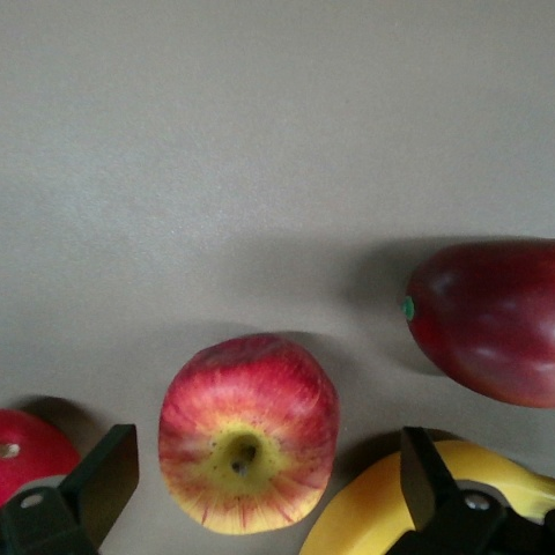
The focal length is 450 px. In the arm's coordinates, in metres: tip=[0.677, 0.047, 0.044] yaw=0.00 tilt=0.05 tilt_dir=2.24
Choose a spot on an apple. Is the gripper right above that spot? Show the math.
Apple: pixel (249, 431)
Where the gripper would land: (269, 451)
Gap right in the image ~ -0.005 m
Gap up in the image ~ 0.013 m
Image right, in the arm's axes = (cos(yaw), sin(yaw)) = (cos(0.00), sin(0.00)) = (1.000, 0.000)
Image up, in the arm's axes = (-sin(yaw), cos(yaw)) = (0.000, 1.000)
Move = gap right * image right + gap up * image up = -0.005 * (1.000, 0.000) + 0.013 * (0.000, 1.000) = (-0.005, 0.013) m
Goal = tip + move = (0.677, 0.047) + (-0.005, 0.013) = (0.672, 0.060) m
Length of the move = sqrt((-0.005)**2 + 0.013**2) = 0.014 m
Lined up (within 0.02 m)? 0.014 < 0.02, so yes
